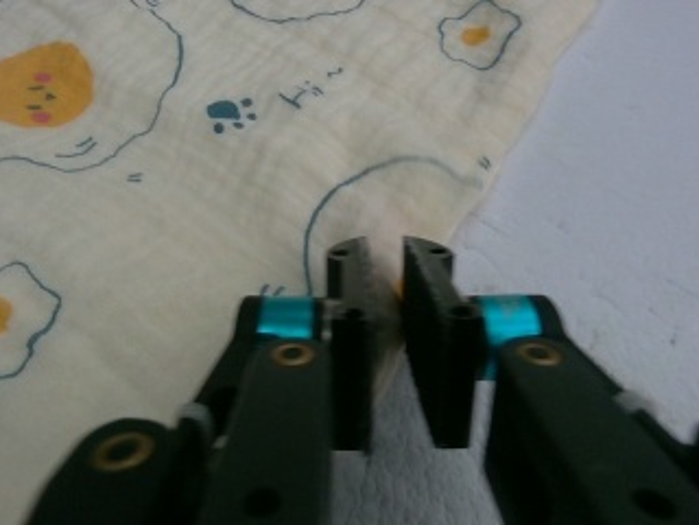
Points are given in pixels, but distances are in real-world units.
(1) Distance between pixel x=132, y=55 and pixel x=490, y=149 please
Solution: 0.112 metres
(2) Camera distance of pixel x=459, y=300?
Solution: 0.079 metres
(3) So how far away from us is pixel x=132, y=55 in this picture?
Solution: 0.143 metres
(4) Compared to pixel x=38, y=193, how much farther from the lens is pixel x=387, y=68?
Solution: 0.031 metres
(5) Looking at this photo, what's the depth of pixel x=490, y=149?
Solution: 0.137 metres
